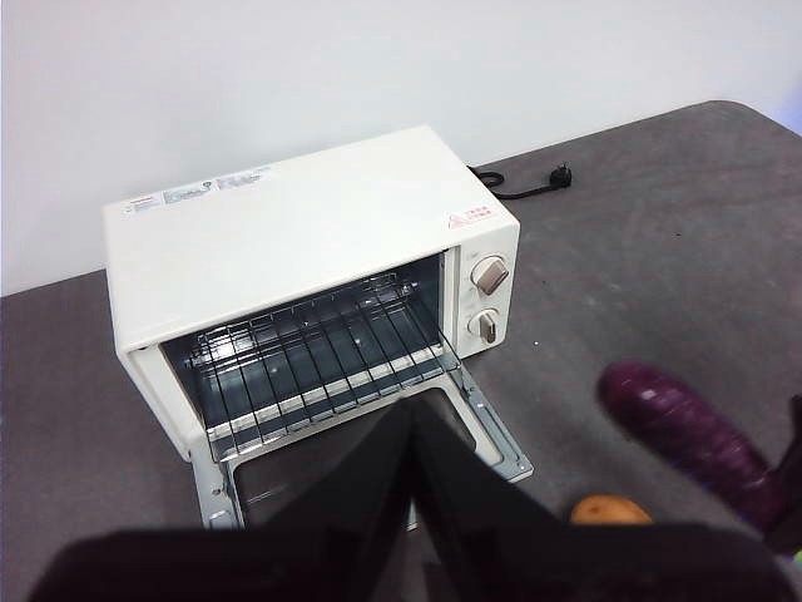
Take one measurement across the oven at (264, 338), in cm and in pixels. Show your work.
Real size ≈ 36.2 cm
Edges: (122, 363), (509, 296)
Size in pixels = √((509 − 122)² + (363 − 296)²) = 393 px
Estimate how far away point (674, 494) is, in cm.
55.4
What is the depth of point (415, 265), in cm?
63.5
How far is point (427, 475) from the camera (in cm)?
9.5
